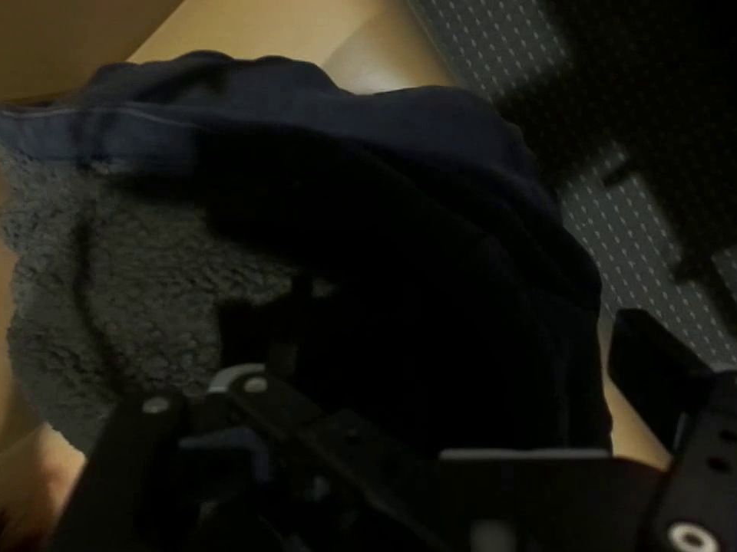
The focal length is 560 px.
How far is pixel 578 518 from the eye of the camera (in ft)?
0.273

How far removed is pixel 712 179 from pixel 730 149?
57 mm

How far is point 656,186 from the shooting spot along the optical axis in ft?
3.487

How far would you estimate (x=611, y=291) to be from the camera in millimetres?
1133

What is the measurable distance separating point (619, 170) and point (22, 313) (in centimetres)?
107.0

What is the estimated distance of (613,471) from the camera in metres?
0.093

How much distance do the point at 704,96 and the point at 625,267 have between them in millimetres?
332

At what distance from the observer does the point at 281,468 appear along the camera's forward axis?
0.331 feet

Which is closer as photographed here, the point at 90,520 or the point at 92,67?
the point at 90,520

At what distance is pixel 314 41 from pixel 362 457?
0.715m

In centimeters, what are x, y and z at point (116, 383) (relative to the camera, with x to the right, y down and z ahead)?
(-9.1, 3.9, 20.2)

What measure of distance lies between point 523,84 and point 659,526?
1.129 meters

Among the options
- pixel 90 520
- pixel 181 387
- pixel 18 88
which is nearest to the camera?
pixel 90 520

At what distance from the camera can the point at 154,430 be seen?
0.099 m

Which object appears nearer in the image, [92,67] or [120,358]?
[120,358]

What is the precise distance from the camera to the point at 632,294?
1121mm

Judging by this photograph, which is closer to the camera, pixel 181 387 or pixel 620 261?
pixel 181 387

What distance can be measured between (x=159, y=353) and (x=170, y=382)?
11 mm

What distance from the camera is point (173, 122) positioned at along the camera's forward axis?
0.204 m

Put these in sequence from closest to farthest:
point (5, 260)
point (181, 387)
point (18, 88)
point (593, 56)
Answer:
point (181, 387)
point (5, 260)
point (18, 88)
point (593, 56)

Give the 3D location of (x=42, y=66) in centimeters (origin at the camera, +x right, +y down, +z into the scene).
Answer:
(-44.8, -28.9, 76.6)

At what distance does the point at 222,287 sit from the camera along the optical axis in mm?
210

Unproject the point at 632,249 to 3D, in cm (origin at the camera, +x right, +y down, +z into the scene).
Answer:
(51.0, -5.1, 110.2)
